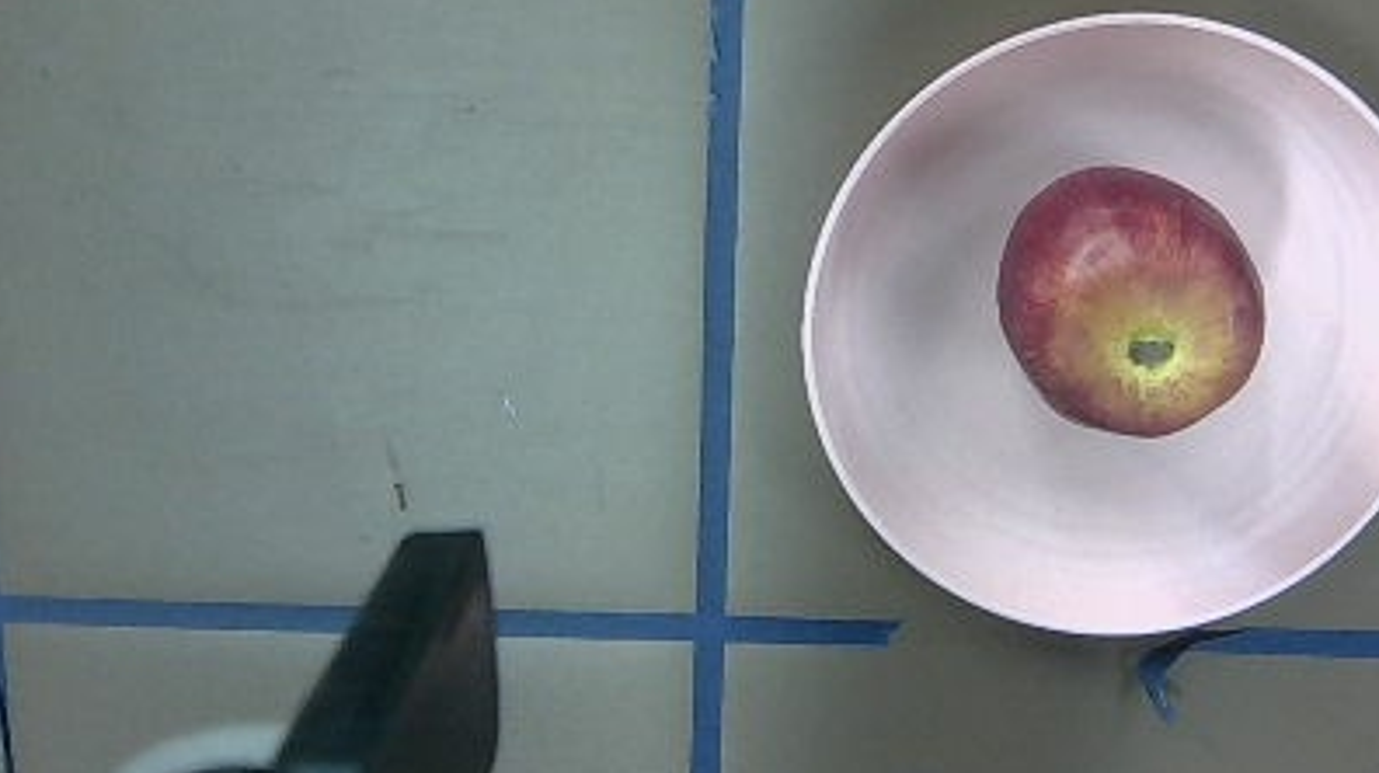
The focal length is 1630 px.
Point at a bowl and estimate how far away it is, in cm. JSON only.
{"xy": [1067, 527], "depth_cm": 52.1}
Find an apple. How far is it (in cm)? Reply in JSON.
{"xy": [1130, 301], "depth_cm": 43.6}
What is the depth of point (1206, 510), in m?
0.521
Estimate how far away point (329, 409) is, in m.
0.518
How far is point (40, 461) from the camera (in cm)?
51.9
